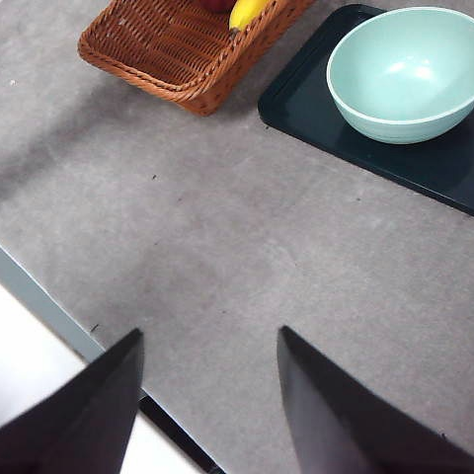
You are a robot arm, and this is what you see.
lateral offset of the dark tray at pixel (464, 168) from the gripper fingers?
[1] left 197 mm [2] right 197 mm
2
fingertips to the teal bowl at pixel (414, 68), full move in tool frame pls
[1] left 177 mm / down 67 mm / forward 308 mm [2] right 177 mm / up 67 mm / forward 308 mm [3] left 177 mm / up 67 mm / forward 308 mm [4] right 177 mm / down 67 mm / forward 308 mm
2
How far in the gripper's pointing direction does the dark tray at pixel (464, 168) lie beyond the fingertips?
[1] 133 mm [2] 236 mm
2
